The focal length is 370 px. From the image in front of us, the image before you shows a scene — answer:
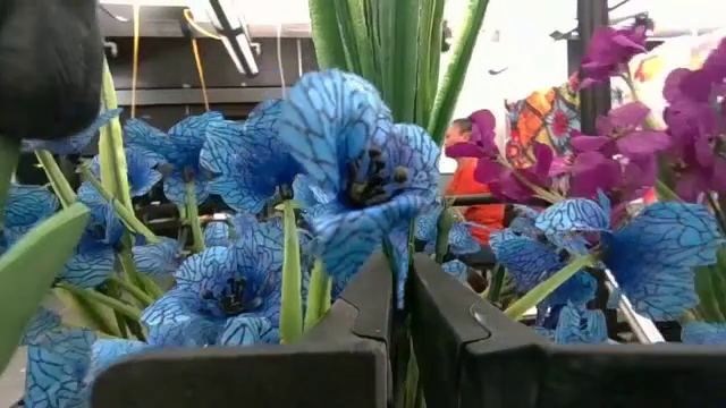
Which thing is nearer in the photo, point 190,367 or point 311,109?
point 190,367

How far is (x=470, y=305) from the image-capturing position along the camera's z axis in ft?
0.234

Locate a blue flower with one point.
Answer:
(357, 170)

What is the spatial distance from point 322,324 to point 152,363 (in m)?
0.033

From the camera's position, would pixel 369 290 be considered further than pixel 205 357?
Yes

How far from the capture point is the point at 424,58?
93 mm

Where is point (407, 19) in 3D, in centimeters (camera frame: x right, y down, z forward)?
(1.0, -4.4, 8.6)

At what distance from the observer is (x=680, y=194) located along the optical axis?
15.2 cm

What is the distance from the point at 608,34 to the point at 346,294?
0.179 m

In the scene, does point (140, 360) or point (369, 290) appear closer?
point (140, 360)

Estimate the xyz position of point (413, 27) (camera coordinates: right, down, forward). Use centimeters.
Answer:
(1.1, -4.3, 8.7)

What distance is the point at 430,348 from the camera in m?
0.074

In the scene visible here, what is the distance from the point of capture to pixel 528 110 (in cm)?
293.6

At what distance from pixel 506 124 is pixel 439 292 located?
3.558m

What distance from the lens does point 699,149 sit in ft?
0.480

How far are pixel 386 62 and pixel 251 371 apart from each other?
0.076 metres

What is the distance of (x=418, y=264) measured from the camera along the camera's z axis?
93 mm

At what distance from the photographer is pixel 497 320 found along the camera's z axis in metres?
0.066
